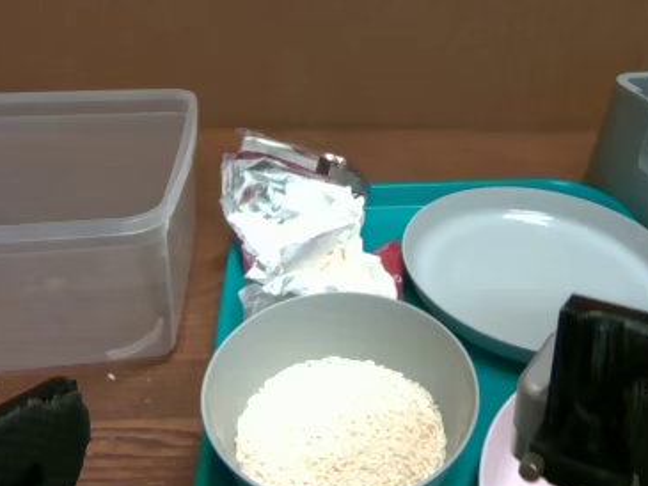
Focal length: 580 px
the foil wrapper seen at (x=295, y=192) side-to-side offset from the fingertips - left: 4.6cm
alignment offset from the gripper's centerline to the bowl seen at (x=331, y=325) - left: 1.7cm, down: 11.7cm
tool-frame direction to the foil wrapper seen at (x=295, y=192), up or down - down
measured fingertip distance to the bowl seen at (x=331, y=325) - 21.0cm
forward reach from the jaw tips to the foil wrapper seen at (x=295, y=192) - 28.2cm
